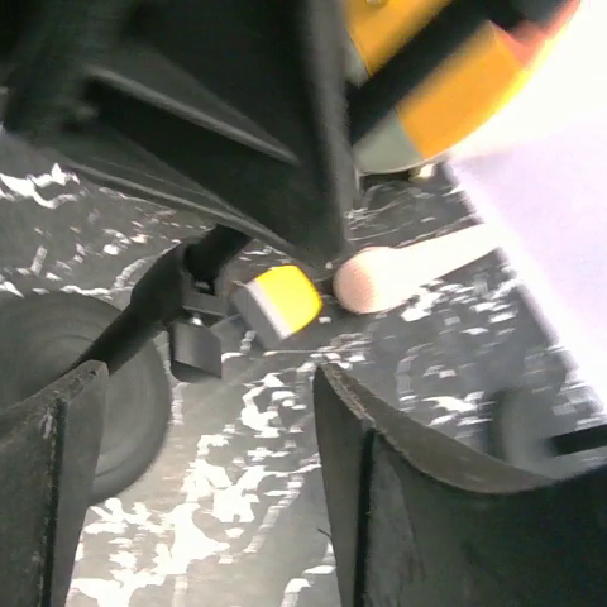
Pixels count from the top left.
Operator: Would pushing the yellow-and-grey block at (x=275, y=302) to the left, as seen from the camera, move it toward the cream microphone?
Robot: No
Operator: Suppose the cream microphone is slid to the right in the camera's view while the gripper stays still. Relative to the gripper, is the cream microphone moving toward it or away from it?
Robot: Away from it
